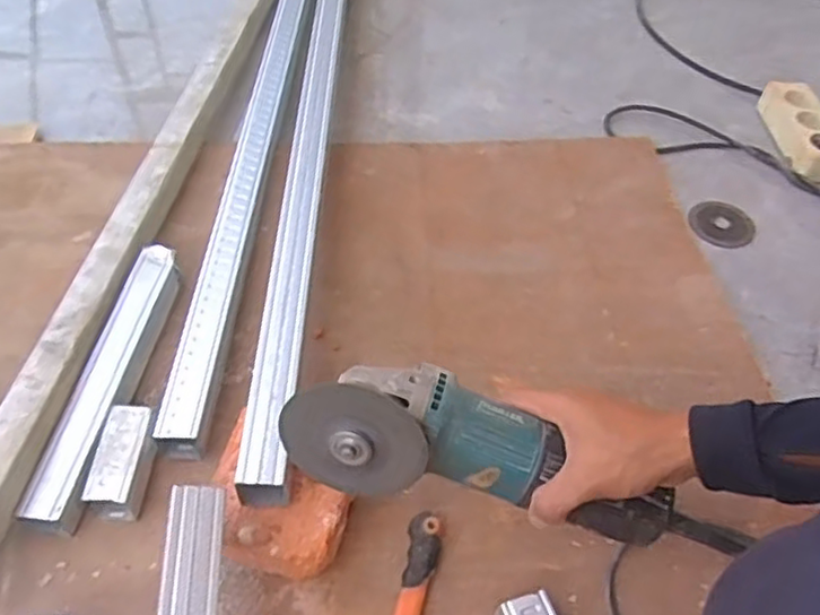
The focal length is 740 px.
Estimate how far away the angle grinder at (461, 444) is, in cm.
51.4
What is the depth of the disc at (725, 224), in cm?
85.5
